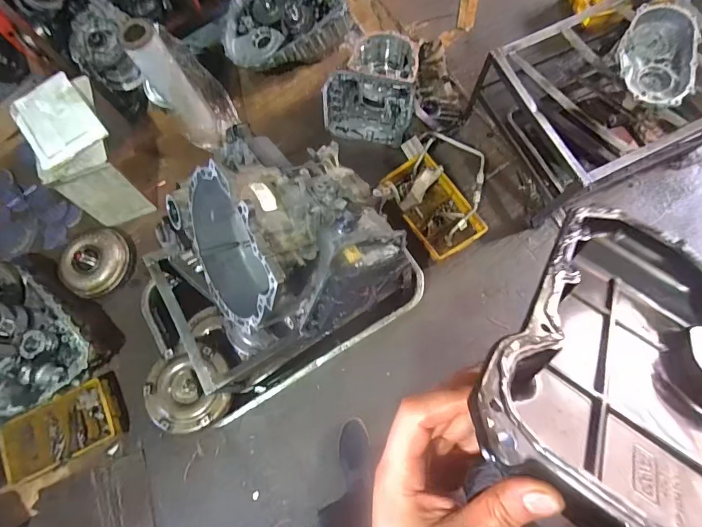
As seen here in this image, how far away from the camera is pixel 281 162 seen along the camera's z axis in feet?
3.190

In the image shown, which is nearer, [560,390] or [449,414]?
[449,414]

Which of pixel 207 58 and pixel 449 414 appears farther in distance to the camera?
pixel 207 58

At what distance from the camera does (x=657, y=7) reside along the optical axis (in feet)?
4.044

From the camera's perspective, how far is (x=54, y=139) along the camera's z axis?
4.455ft

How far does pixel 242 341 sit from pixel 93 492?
753 millimetres

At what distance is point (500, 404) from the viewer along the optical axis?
0.199 m

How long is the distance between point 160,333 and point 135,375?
0.263 metres

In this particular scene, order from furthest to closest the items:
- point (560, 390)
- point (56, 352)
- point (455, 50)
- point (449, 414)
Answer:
point (455, 50) > point (56, 352) > point (560, 390) > point (449, 414)

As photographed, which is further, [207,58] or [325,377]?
[207,58]

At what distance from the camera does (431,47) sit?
4.826 feet

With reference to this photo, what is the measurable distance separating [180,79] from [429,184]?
2.960ft

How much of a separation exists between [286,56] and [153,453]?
1.479 m

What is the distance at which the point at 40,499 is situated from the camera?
4.477 feet

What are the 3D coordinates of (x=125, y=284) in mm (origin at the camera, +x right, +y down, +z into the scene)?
(-832, 76, 1534)

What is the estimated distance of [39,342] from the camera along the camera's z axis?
130.9cm

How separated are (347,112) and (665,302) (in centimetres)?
134.9

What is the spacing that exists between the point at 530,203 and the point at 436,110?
1.594 ft

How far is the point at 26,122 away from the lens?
4.617 feet

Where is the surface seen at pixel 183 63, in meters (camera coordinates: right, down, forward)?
(-0.559, -0.670, 1.388)

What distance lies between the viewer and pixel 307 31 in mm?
1563

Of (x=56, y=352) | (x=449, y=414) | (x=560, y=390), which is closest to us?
(x=449, y=414)

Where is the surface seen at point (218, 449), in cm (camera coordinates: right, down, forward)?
(-42.5, 59.8, 133.4)
